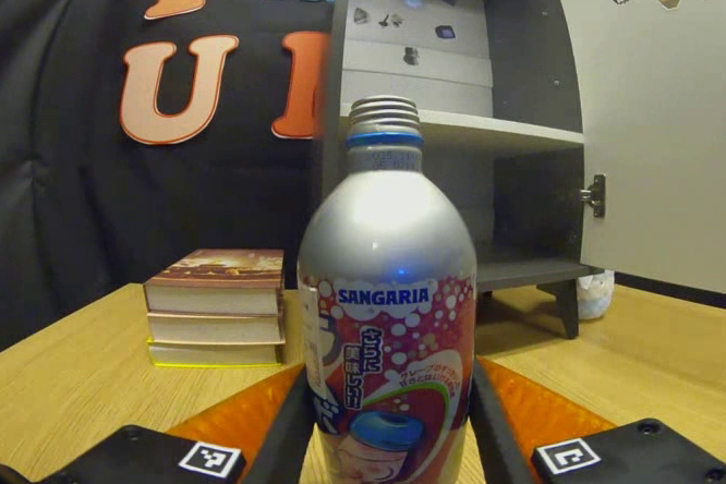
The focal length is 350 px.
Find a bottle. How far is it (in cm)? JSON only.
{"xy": [387, 256], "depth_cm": 9.5}
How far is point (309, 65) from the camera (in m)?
0.736
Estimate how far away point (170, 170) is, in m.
0.690
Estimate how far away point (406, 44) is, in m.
0.645
